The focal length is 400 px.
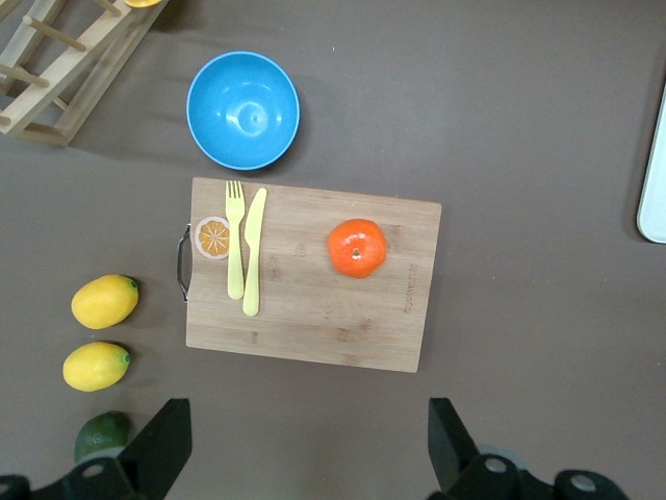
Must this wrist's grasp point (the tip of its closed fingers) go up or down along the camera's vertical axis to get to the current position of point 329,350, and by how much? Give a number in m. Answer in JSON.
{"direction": "down", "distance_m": 0.071}

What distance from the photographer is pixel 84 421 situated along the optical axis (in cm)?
60.3

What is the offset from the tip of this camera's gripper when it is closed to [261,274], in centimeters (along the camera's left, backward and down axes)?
(9.1, -38.2, -3.5)

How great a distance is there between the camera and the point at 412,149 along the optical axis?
52.6 centimetres

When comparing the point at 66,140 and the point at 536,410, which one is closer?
the point at 66,140

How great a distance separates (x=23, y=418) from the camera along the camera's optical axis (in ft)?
1.98

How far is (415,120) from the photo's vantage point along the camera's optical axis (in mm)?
520

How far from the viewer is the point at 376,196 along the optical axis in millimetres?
526

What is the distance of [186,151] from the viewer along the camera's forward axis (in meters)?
0.53

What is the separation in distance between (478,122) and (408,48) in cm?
12.9

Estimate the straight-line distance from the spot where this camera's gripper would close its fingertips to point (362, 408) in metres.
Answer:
0.46

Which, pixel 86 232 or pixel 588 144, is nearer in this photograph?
pixel 588 144

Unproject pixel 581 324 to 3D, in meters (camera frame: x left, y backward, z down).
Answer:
(-0.342, -0.559, 0.098)

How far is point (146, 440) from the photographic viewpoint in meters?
0.12

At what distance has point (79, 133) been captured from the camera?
532 millimetres

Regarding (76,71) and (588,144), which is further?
(588,144)

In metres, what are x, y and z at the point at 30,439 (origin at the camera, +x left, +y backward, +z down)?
(0.466, -0.610, 0.281)

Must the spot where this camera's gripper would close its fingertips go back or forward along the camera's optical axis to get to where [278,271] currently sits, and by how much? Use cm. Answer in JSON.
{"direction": "forward", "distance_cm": 38.1}

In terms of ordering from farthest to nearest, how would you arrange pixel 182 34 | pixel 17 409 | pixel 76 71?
pixel 17 409
pixel 182 34
pixel 76 71

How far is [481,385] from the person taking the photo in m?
0.58

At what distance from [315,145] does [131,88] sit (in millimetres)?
251

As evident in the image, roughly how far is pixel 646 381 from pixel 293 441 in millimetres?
517

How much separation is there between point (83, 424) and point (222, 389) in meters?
0.22

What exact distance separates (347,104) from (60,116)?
0.37 metres

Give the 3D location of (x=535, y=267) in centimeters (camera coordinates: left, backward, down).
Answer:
(-27.2, -54.8, 1.7)

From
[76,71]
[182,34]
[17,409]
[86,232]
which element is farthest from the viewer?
[17,409]

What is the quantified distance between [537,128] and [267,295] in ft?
1.37
